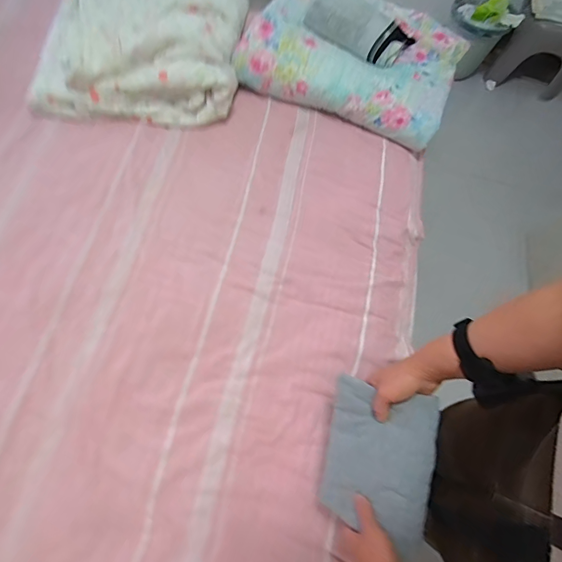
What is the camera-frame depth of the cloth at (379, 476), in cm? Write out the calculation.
Edge pixels: (430, 396), (402, 558)
True size parallel to the image plane ≈ 24.0 cm
Size in pixels = √((430 − 402)² + (558 − 396)²) = 164 px
Focal length ≈ 370 px
Distance from the camera = focal length × true size ÷ size in pixels = 370 × 24.0 ÷ 164 = 54.1 cm
